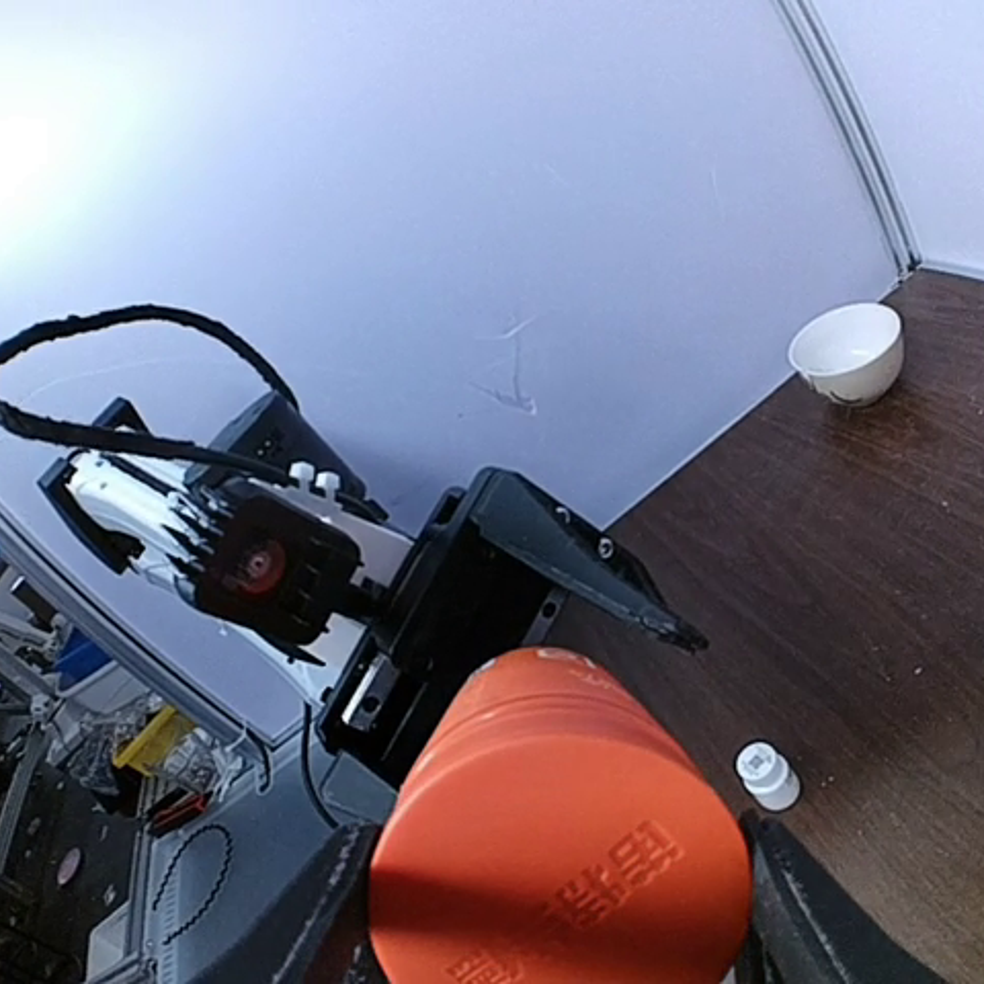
> From the end effector's own viewpoint, up or down to point at the orange bottle?
Up
